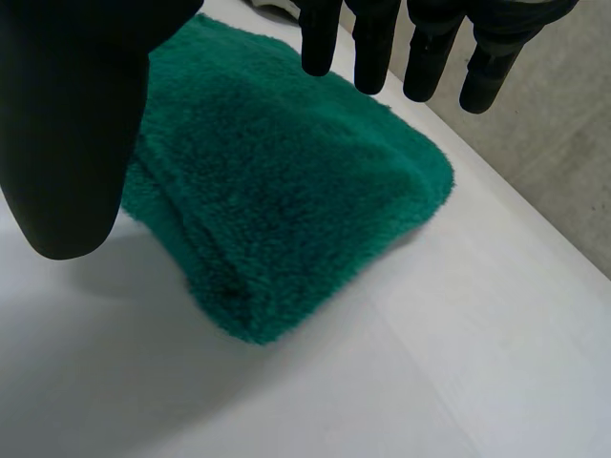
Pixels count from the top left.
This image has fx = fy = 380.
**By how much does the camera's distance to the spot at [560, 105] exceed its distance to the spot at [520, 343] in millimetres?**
338mm

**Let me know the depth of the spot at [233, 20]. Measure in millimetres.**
394mm

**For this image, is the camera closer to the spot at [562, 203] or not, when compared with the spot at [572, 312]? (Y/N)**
N

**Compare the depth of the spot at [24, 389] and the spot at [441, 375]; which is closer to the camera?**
The spot at [24, 389]

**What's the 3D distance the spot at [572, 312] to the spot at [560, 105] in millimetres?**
391mm

